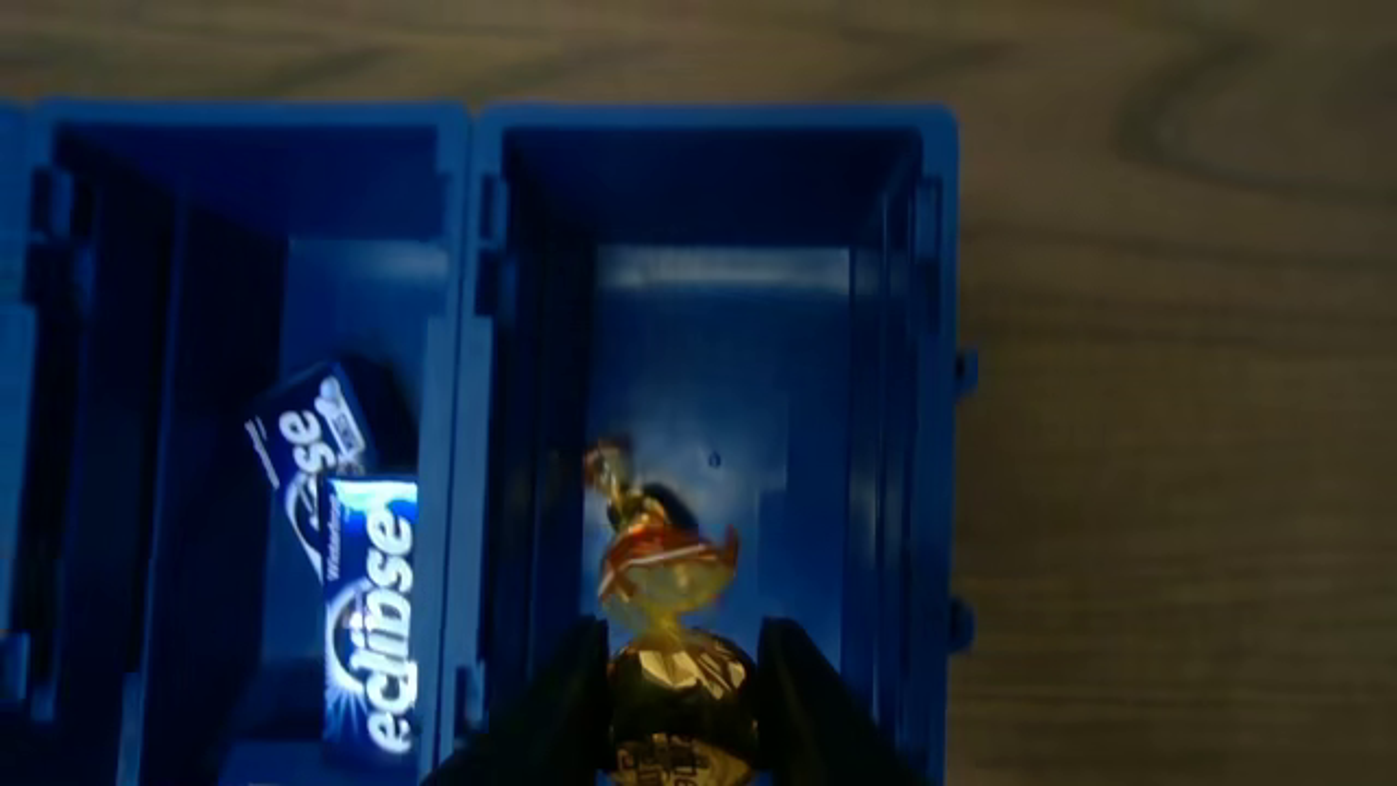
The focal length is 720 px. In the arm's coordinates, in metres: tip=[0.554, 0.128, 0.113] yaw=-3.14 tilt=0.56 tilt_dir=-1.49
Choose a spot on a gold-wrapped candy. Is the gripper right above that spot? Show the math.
Gold-wrapped candy: at (679, 699)
Spot straight below the gripper: (697, 619)
Error right in the image: about -0.001 m
Error up in the image: about -0.005 m
Image right, in the arm's axes = (cos(yaw), sin(yaw)) = (cos(-3.14), sin(-3.14)) = (-1.000, -0.002)
Image up, in the arm's axes = (-sin(yaw), cos(yaw)) = (0.002, -1.000)
Move = error right * image right + error up * image up = -0.001 * (-1.000, -0.002) + (-0.005) * (0.002, -1.000) = (0.001, 0.005) m
Goal = tip + move = (0.554, 0.128) + (0.001, 0.005) = (0.555, 0.133) m
Distance to move = sqrt(0.001^2 + 0.005^2) = 0.005 m
Lined up (within 0.02 m)? 0.005 < 0.02, so yes
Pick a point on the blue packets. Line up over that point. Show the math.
Blue packets: at (350, 590)
Spot straight below the gripper: (697, 619)
Error right in the image: about -0.093 m
Error up in the image: about -0.016 m (measured in the arm's xy plane; from this camera angle, the point appears above the landing spot)
Image right, in the arm's axes = (cos(yaw), sin(yaw)) = (cos(-3.14), sin(-3.14)) = (-1.000, -0.002)
Image up, in the arm's axes = (-sin(yaw), cos(yaw)) = (0.002, -1.000)
Move = error right * image right + error up * image up = -0.093 * (-1.000, -0.002) + (-0.016) * (0.002, -1.000) = (0.093, 0.016) m
Goal = tip + move = (0.554, 0.128) + (0.093, 0.016) = (0.647, 0.144) m
Distance to move = sqrt(0.093^2 + 0.016^2) = 0.094 m
Lined up to begin with (within 0.02 m)? 0.094 >= 0.02, so no
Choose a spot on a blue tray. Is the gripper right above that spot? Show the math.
Blue tray: at (935, 328)
Spot straight below the gripper: (697, 619)
Error right in the image: about 0.045 m
Error up in the image: about 0.049 m
Image right, in the arm's axes = (cos(yaw), sin(yaw)) = (cos(-3.14), sin(-3.14)) = (-1.000, -0.002)
Image up, in the arm's axes = (-sin(yaw), cos(yaw)) = (0.002, -1.000)
Move = error right * image right + error up * image up = 0.045 * (-1.000, -0.002) + 0.049 * (0.002, -1.000) = (-0.045, -0.049) m
Goal = tip + move = (0.554, 0.128) + (-0.045, -0.049) = (0.509, 0.079) m
Distance to move = sqrt((-0.045)^2 + (-0.049)^2) = 0.067 m
Lined up (within 0.02 m)? 0.067 >= 0.02, so no
